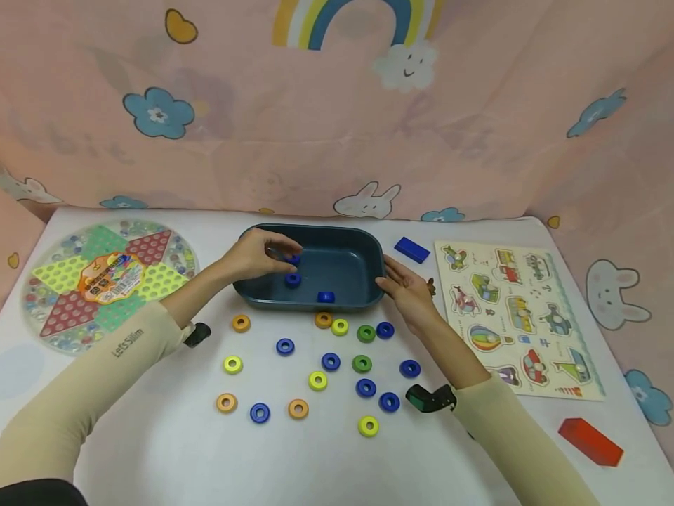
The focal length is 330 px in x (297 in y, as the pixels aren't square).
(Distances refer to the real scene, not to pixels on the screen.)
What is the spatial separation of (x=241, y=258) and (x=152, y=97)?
246 millimetres

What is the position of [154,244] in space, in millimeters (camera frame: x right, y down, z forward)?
(-332, -17, 571)

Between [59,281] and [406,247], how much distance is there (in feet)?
2.036

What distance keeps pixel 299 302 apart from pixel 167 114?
0.361 meters

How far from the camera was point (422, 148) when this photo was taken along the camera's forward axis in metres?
0.550

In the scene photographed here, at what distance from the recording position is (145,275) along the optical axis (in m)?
0.534

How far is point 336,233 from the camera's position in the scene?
63.6 centimetres

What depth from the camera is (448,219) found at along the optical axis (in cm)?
70.9

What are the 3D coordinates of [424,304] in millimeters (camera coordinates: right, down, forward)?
(119, 79, 477)

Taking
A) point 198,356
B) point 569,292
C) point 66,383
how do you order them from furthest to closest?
point 569,292
point 198,356
point 66,383

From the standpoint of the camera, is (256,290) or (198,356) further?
(256,290)

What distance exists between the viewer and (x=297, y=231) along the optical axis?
2.072 ft

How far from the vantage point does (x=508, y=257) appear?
68.6cm

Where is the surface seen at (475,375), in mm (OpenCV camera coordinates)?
(164, 162, 419)

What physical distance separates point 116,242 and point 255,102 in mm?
389

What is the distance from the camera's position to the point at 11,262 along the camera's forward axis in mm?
498

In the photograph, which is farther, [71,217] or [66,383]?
[71,217]

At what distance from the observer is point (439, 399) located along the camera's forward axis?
43.7 cm

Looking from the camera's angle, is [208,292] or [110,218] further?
[110,218]

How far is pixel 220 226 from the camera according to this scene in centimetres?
60.8

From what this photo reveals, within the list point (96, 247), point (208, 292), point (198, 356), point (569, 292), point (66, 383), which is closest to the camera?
point (66, 383)

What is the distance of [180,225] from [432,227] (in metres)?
0.504

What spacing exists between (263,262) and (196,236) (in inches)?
8.99
